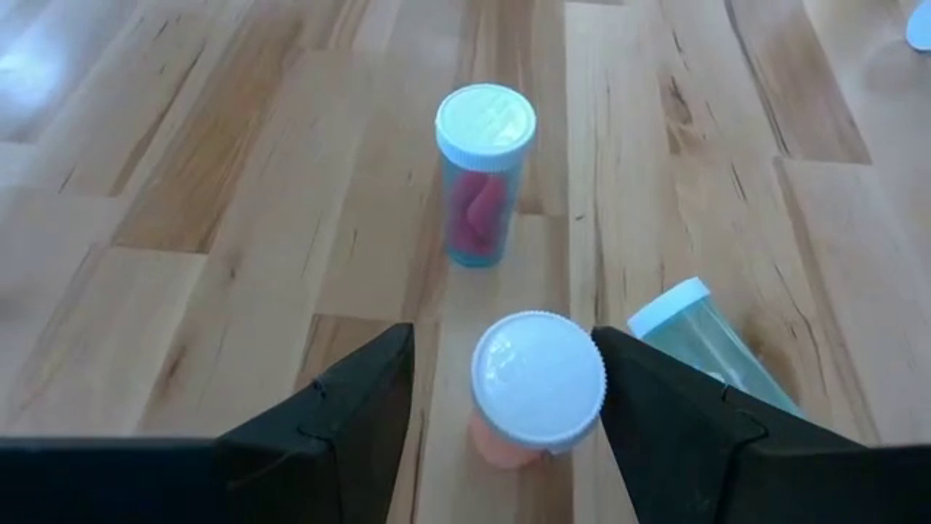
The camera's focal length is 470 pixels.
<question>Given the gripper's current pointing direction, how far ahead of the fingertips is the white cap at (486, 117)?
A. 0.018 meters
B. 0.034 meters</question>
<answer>B</answer>
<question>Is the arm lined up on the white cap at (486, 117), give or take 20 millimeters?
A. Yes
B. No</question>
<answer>B</answer>
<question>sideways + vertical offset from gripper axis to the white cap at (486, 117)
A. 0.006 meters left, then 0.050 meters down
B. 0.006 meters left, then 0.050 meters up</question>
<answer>B</answer>
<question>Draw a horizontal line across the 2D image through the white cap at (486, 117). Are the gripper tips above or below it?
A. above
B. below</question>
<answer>B</answer>
